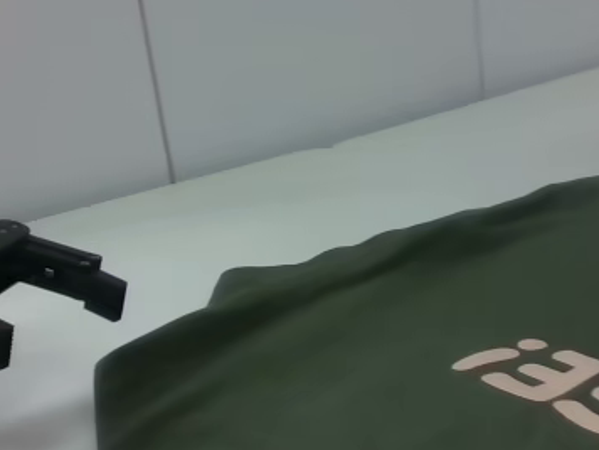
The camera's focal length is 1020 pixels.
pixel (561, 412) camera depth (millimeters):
439
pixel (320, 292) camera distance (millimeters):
599
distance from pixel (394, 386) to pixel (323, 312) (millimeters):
102
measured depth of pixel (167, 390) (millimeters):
505
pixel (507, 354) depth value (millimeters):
499
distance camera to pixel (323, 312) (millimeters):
573
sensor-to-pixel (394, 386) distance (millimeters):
480
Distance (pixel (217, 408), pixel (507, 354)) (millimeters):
142
